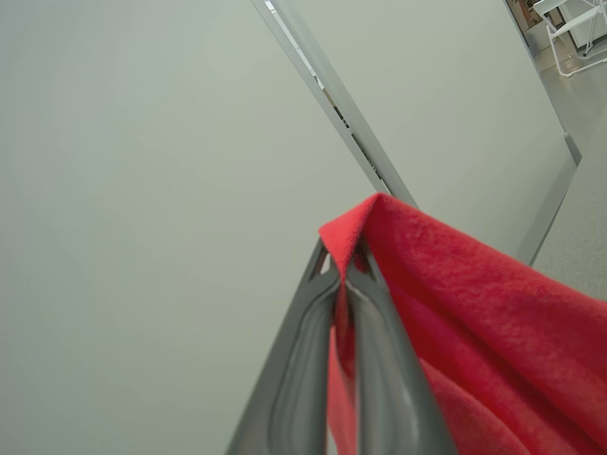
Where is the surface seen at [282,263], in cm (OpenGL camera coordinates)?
(-3.8, -7.1, -60.8)

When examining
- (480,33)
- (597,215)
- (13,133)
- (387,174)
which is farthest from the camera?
(480,33)

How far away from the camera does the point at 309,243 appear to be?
0.637 meters

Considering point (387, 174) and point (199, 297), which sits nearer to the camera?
point (199, 297)

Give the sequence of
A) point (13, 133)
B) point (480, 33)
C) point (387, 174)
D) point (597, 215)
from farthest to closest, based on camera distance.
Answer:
1. point (480, 33)
2. point (387, 174)
3. point (597, 215)
4. point (13, 133)

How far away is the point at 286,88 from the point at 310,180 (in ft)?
0.640

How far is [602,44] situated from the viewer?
2.283 metres

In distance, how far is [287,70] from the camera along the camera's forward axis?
647 mm

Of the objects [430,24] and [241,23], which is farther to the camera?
[430,24]

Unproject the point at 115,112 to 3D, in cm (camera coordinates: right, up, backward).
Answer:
(-28.6, 17.6, -49.3)

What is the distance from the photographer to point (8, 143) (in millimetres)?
429

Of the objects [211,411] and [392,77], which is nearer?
[211,411]

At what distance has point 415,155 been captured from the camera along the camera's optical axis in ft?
2.556

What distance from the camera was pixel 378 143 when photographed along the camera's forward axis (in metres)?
0.737

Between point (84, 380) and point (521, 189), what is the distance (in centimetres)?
121.8

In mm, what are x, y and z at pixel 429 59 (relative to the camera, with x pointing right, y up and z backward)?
(350, 467, -824)

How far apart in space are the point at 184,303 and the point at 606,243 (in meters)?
0.724

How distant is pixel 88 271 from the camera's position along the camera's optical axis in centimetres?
47.1

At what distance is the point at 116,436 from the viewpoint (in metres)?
0.464

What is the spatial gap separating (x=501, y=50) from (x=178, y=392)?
4.337 feet

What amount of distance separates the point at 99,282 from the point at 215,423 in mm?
303

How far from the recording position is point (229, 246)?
1.863 feet

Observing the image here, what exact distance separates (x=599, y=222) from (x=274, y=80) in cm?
68.4
